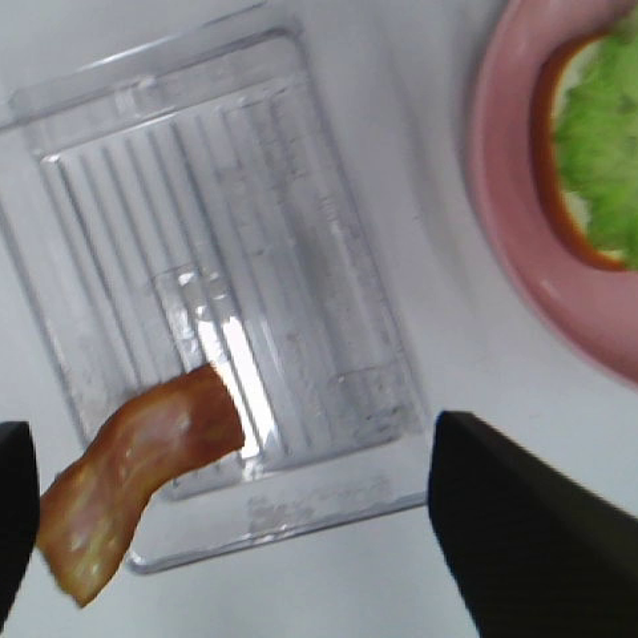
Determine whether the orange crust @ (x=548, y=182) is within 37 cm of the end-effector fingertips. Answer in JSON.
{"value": true}
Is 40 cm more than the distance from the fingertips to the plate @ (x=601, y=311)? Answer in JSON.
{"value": true}
